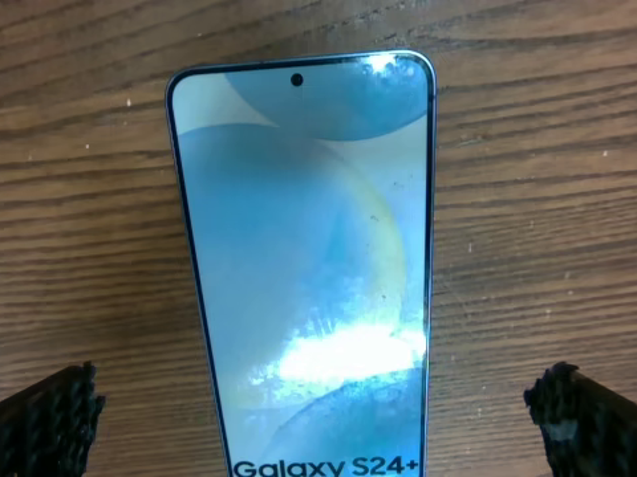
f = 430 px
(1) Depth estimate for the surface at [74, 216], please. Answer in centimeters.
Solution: It's about 13.8 centimeters away.
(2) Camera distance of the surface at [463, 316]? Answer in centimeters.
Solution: Approximately 15.3 centimeters.
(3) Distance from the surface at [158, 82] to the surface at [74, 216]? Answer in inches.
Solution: It's about 2.1 inches.
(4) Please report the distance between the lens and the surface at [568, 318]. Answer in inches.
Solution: 6.1 inches, roughly.
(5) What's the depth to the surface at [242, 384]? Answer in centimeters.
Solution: I'd estimate 15.2 centimeters.
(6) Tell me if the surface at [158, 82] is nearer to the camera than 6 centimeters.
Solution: No
